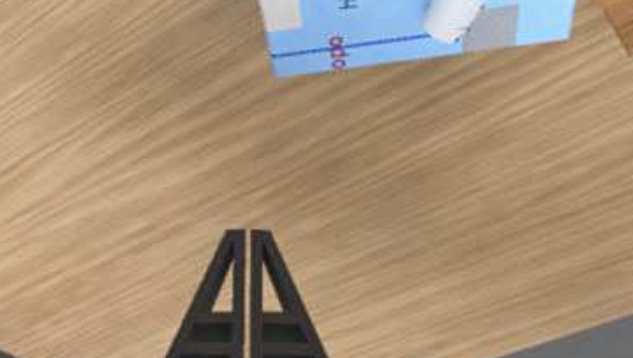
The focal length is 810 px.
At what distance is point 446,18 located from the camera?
0.188 metres

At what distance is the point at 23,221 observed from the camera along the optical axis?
29.7 centimetres

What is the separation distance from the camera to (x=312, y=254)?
328 mm

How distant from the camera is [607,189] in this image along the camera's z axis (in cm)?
30.7

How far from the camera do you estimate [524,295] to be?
0.366 meters
